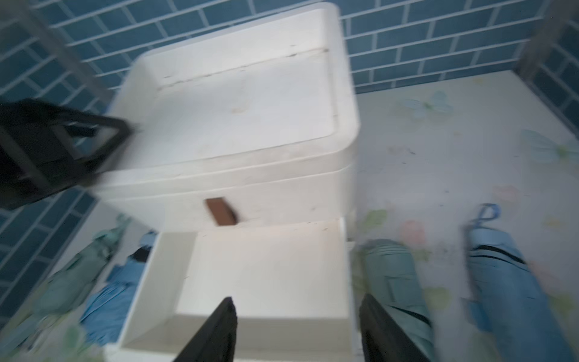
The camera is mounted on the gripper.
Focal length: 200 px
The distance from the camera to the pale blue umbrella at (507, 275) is 26 centimeters.
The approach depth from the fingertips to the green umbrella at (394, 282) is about 14 centimeters.
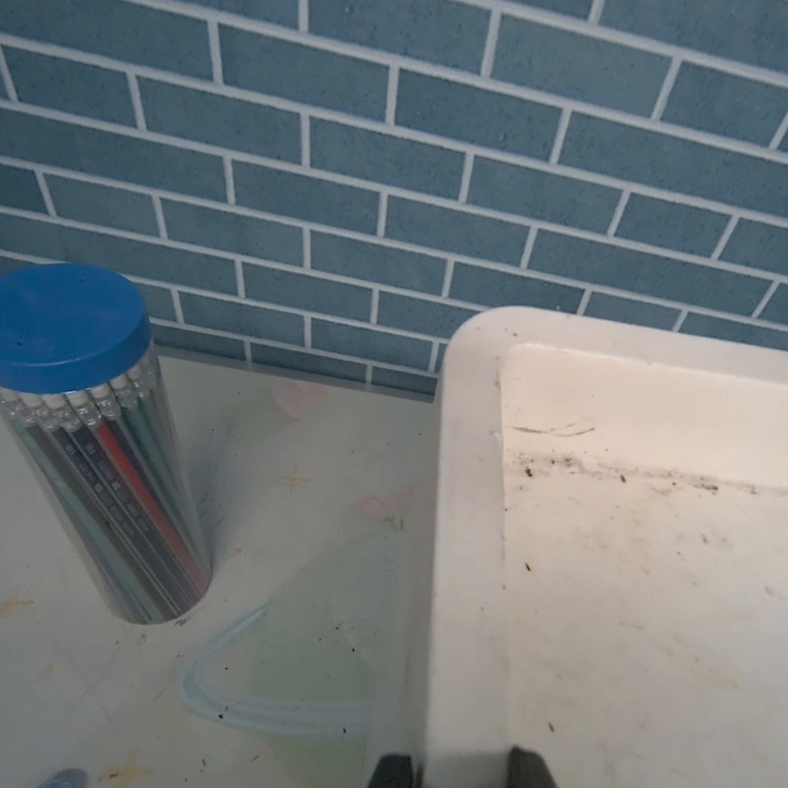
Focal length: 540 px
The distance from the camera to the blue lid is 22 centimeters.
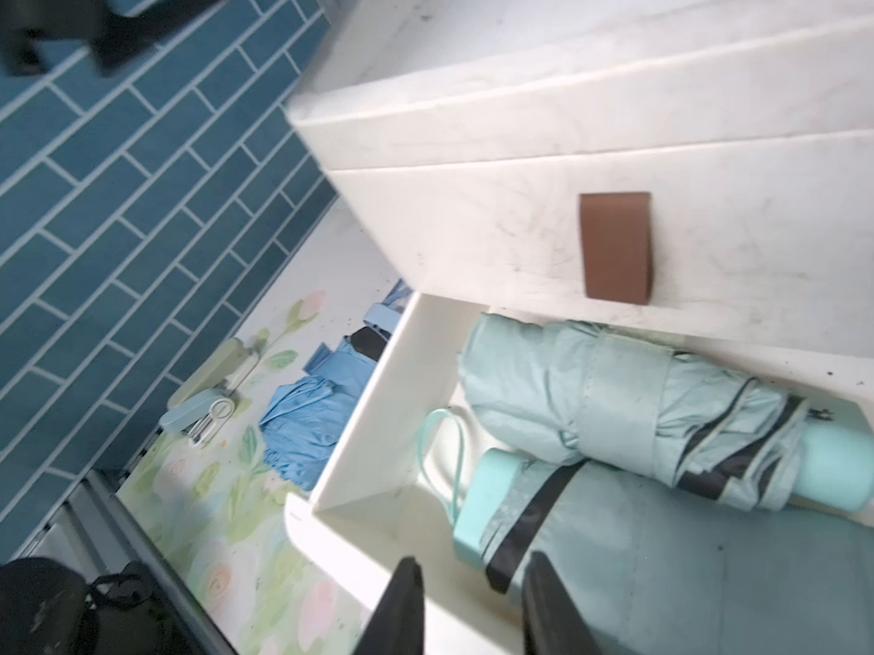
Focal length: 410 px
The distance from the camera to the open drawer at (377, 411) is 22 centimeters.
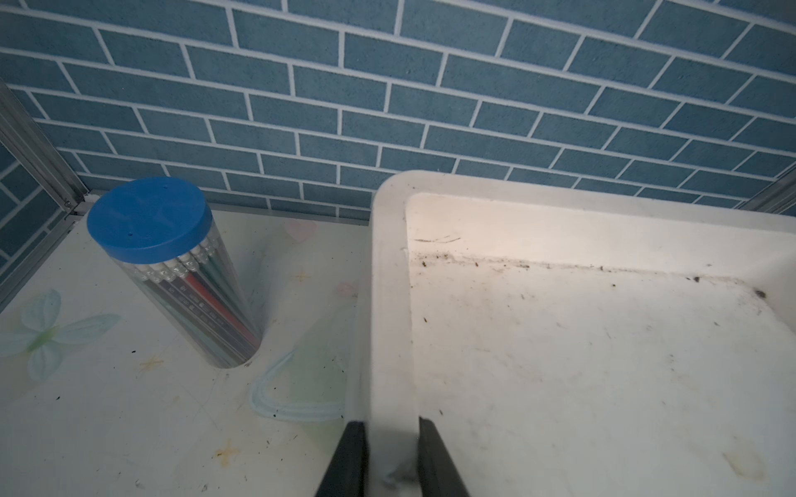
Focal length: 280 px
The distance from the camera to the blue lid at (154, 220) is 19 centimeters.
